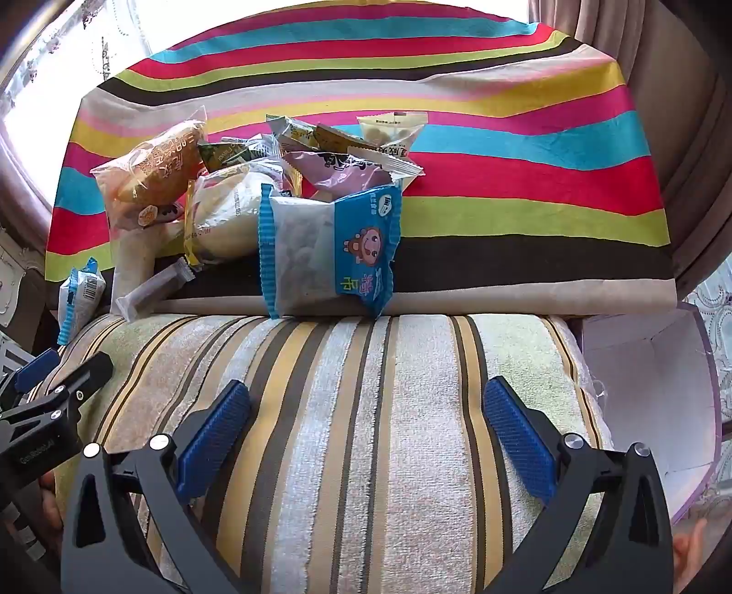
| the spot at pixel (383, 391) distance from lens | 108 millimetres |
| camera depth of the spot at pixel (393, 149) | 207 millimetres |
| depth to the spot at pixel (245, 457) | 86 millimetres |
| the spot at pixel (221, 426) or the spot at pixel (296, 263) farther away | the spot at pixel (296, 263) |
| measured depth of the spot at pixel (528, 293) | 171 millimetres |
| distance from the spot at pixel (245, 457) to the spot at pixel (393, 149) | 231 millimetres |
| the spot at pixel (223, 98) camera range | 329 millimetres |
